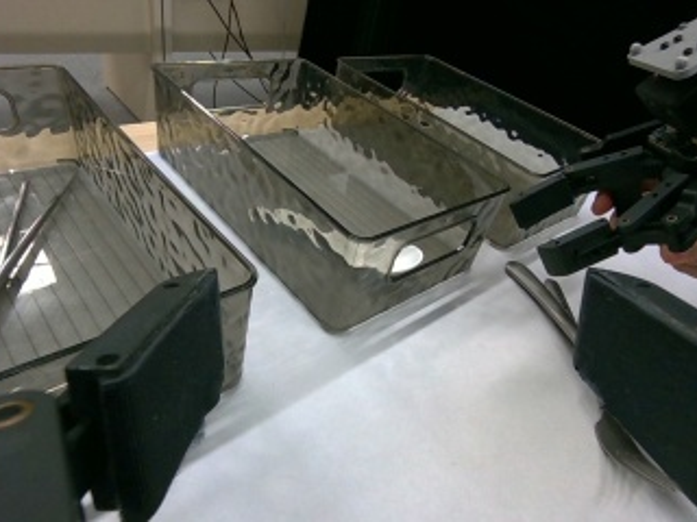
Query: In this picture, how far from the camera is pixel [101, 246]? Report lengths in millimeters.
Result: About 315 mm.
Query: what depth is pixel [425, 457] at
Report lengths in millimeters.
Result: About 243 mm.
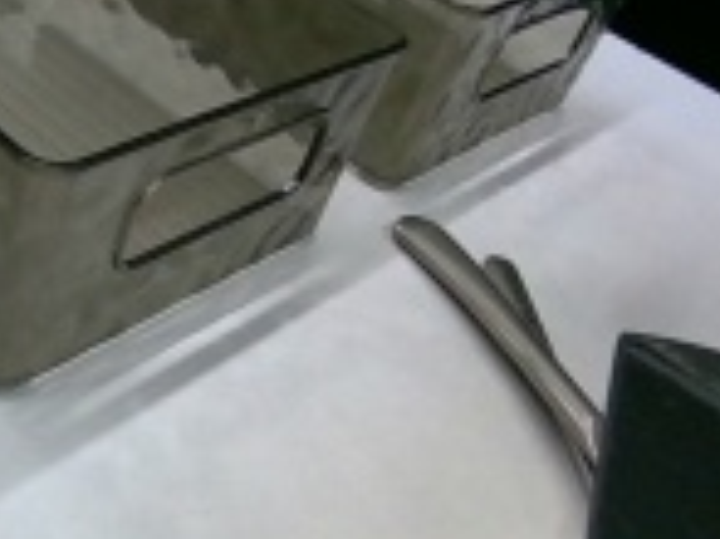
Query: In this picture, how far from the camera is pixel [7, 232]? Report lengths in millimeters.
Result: About 238 mm.
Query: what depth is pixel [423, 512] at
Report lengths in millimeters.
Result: About 299 mm.
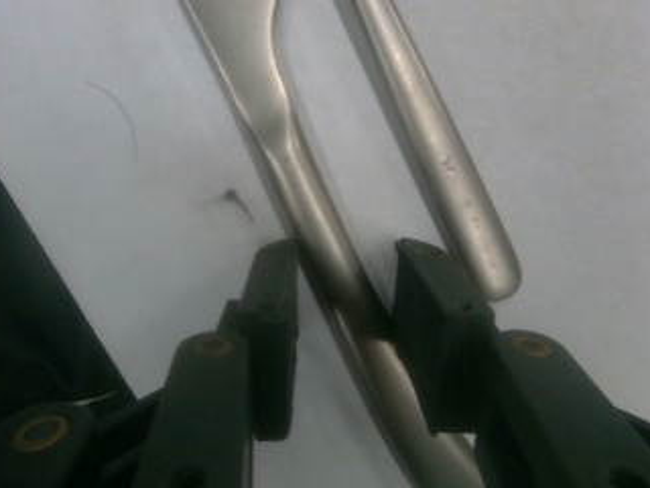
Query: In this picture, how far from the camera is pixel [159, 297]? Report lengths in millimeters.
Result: About 108 mm.
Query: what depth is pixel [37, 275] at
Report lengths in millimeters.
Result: About 152 mm.
